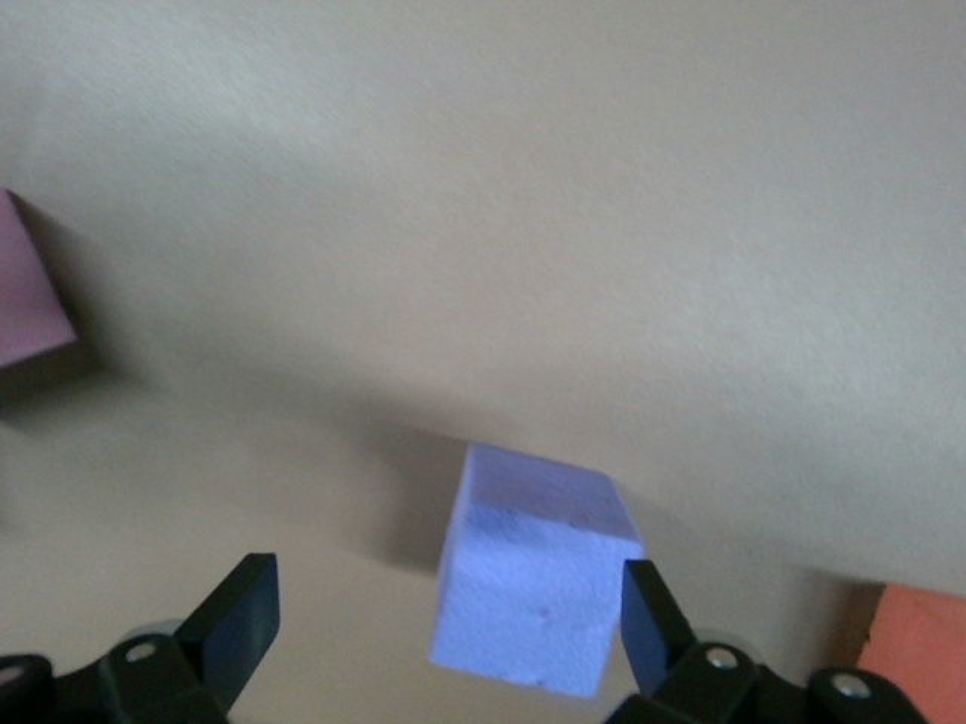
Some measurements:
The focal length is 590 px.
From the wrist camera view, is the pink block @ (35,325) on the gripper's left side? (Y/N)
Y.

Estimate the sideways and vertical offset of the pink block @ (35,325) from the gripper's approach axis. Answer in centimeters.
Left: 16.0 cm, up: 7.4 cm.

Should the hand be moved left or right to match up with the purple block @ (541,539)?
Right.

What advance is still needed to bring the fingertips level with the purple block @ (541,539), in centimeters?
2.0 cm.

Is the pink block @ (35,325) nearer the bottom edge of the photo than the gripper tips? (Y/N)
N.

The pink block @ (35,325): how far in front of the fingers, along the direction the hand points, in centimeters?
6.0 cm.

